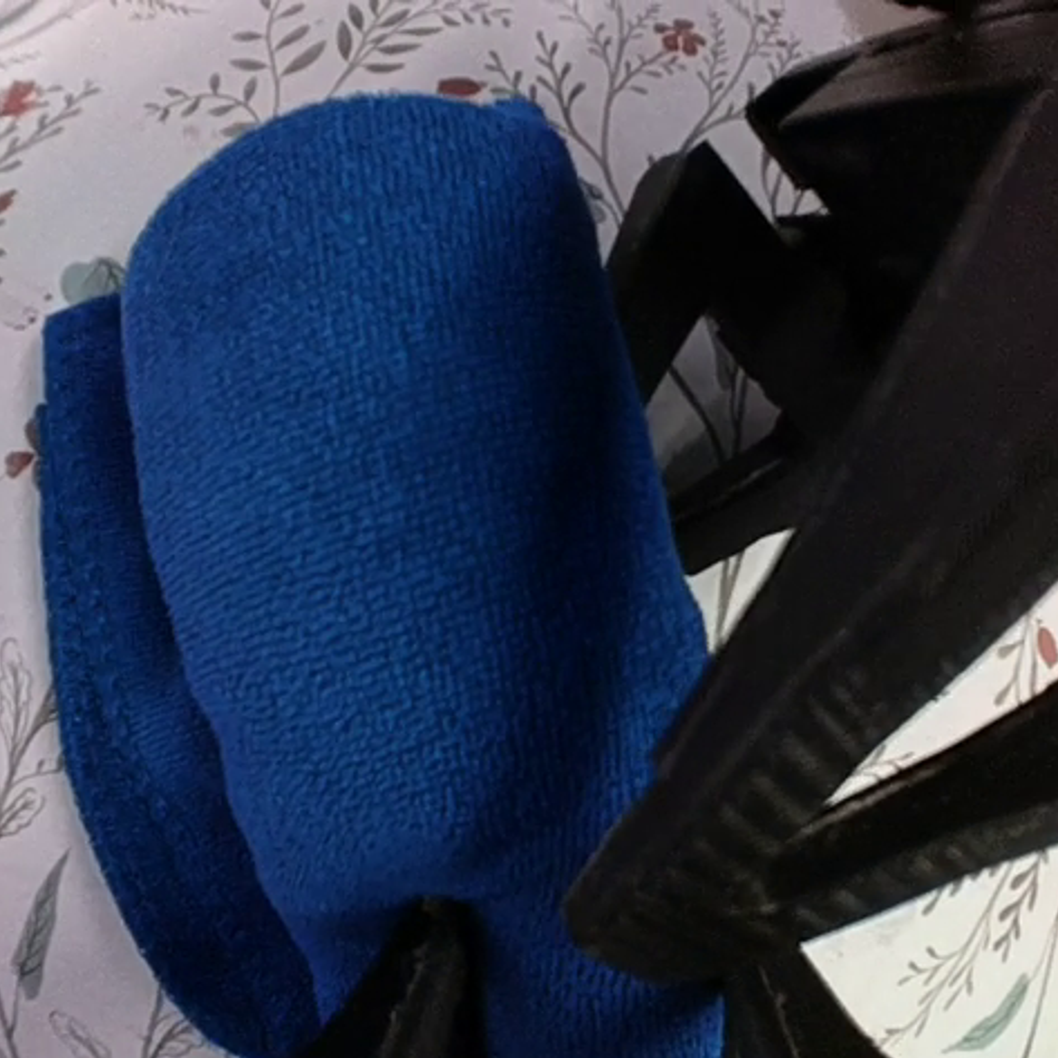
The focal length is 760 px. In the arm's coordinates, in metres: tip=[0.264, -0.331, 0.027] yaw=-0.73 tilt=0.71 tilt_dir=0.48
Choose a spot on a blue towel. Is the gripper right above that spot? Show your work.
Blue towel: at (374, 616)
Spot straight below the gripper: (591, 912)
Gap right in the picture ≈ -0.028 m
Gap up in the picture ≈ 0.038 m
Picture right, in the arm's axes = (cos(yaw), sin(yaw)) = (cos(-0.73), sin(-0.73)) = (0.745, -0.667)
Picture up, in the arm's axes = (-sin(yaw), cos(yaw)) = (0.667, 0.745)
Move = gap right × picture right + gap up × picture up = -0.028 × (0.745, -0.667) + 0.038 × (0.667, 0.745) = (0.004, 0.047) m
Goal = tip + move = (0.264, -0.331) + (0.004, 0.047) = (0.268, -0.284) m
Distance to move = √(0.004² + 0.047²) = 0.047 m
Lined up (within 0.02 m)? 0.047 ≥ 0.02, so no
